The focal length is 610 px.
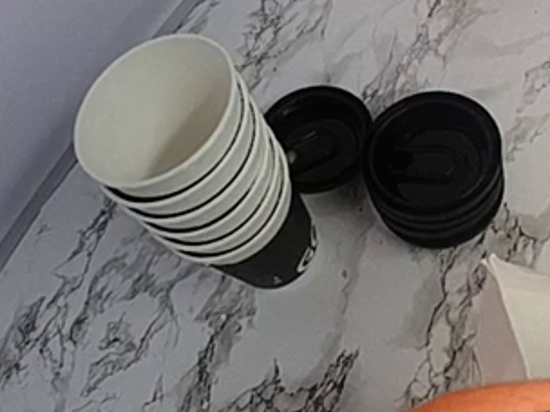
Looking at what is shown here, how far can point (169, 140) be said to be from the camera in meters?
0.326

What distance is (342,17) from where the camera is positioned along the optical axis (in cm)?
51.5

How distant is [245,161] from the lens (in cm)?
29.6

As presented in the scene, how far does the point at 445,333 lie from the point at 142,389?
0.738 ft

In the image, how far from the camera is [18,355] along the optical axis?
491 mm

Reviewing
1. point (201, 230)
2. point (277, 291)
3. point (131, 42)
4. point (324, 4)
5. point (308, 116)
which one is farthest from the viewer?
point (131, 42)

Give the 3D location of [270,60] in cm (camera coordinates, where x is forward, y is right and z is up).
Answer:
(52.3, -0.4, 12.7)

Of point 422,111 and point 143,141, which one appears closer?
point 143,141

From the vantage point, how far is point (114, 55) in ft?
1.880

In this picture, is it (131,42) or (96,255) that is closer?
(96,255)

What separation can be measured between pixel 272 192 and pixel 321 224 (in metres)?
0.124

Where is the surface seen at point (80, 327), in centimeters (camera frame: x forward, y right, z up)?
(48.1, -16.0, -10.2)

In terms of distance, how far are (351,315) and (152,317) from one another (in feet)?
0.511

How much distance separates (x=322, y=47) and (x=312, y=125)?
0.080 meters

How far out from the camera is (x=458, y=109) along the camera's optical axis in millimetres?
377

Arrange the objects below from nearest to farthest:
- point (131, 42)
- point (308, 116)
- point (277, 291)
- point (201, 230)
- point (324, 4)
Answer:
point (201, 230)
point (277, 291)
point (308, 116)
point (324, 4)
point (131, 42)

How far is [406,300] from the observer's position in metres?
0.400

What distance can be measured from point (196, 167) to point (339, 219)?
0.193 m

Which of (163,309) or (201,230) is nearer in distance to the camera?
(201,230)

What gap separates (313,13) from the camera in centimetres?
52.8

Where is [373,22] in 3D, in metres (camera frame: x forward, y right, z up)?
(0.501, 0.085, 0.156)

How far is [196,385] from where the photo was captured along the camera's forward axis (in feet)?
1.402
